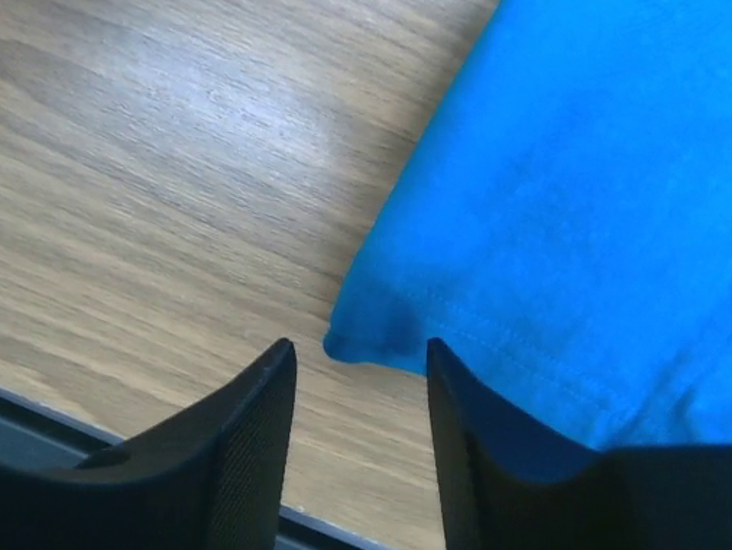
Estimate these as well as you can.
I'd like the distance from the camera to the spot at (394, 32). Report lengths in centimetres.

I'd estimate 13.7 cm.

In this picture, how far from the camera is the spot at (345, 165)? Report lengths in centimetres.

Roughly 15.1 cm.

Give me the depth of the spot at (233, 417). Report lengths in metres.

0.095 m, roughly.

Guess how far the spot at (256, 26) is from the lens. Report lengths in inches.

The depth is 5.5 in.

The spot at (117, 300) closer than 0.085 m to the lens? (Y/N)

N

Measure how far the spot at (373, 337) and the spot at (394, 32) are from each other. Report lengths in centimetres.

About 8.2 cm.

